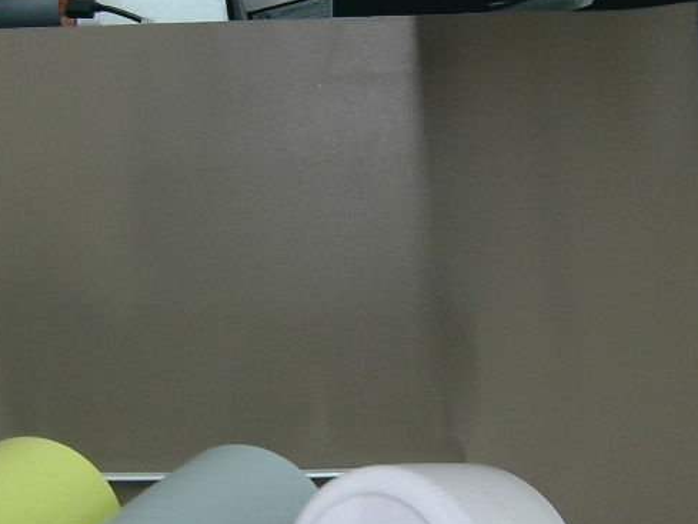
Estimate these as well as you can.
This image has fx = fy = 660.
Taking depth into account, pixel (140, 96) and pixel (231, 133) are 2 inches apart.
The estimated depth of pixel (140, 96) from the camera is 14 inches.
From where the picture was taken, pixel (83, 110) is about 14 inches away.
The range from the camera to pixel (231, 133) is 14 inches.
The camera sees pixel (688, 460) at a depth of 13 inches.
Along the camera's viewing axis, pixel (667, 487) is 13 inches out.
